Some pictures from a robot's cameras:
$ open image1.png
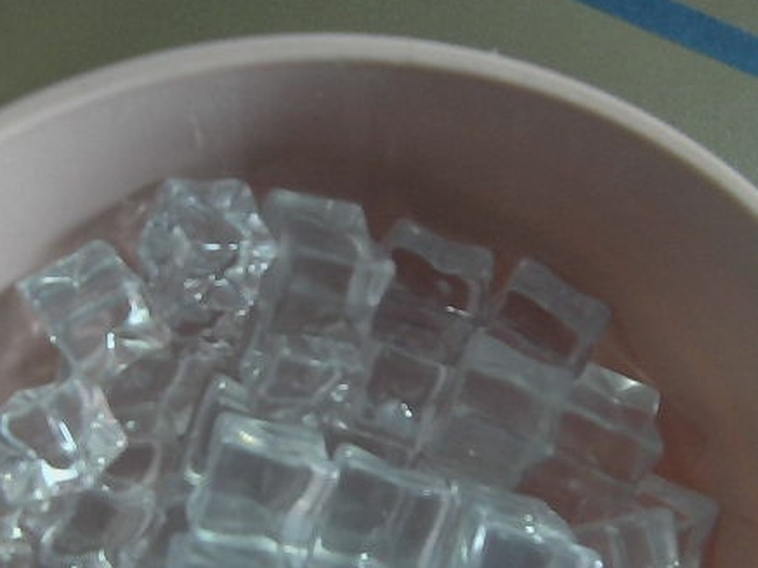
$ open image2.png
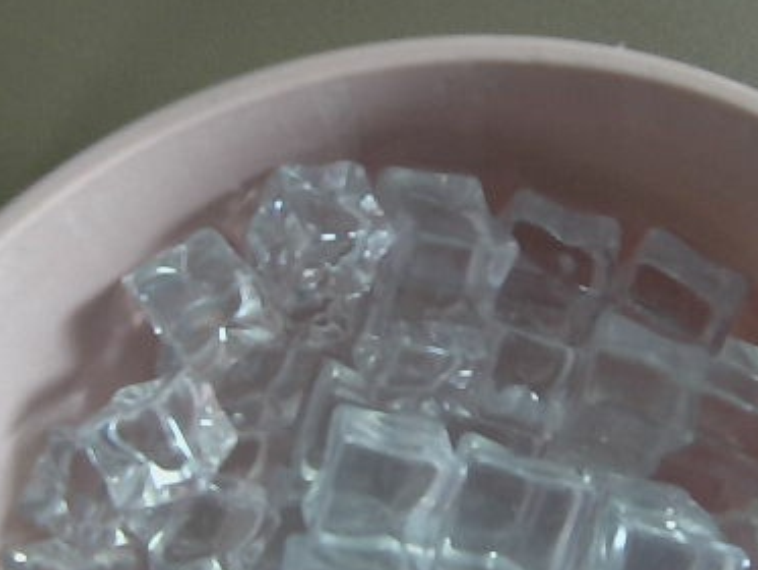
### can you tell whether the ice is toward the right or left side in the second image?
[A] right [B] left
A

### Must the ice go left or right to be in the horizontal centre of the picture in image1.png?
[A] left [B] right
B

